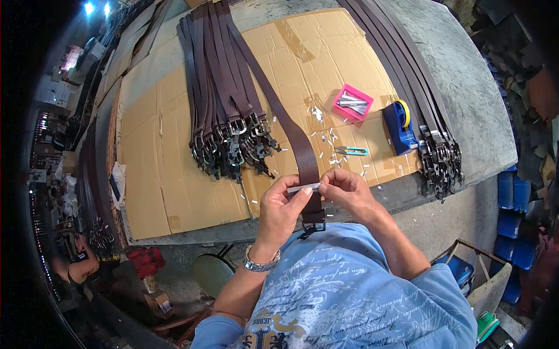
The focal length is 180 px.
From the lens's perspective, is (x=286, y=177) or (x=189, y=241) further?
(x=189, y=241)

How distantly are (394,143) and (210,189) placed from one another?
63.3cm

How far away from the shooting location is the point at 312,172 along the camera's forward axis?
11.56 inches

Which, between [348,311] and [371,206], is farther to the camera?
[371,206]

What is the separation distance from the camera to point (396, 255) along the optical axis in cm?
28.7

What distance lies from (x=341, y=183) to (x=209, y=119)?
0.452 m

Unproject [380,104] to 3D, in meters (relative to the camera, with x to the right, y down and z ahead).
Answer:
(0.277, -0.244, 0.500)

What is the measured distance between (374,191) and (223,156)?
18.58 inches

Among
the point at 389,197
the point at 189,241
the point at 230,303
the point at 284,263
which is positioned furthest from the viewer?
the point at 189,241

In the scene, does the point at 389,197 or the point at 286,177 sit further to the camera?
the point at 389,197

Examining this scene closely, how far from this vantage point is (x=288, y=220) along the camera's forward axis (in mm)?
271

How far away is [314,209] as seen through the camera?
0.317 metres

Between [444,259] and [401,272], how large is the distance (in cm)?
144.8

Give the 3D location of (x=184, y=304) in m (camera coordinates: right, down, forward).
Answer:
(-1.156, 1.304, 1.256)

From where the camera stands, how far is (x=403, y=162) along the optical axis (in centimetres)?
49.3

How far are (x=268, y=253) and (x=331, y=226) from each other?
263 millimetres

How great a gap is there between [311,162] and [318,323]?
24.8 cm

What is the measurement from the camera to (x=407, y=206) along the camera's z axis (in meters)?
0.503

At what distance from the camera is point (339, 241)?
0.360 meters

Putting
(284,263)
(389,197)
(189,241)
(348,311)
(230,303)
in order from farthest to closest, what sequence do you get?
1. (189,241)
2. (389,197)
3. (284,263)
4. (230,303)
5. (348,311)

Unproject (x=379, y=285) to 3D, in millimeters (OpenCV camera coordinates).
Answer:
(131, 166, 223)

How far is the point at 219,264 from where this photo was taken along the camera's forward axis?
0.764m

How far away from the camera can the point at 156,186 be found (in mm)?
603
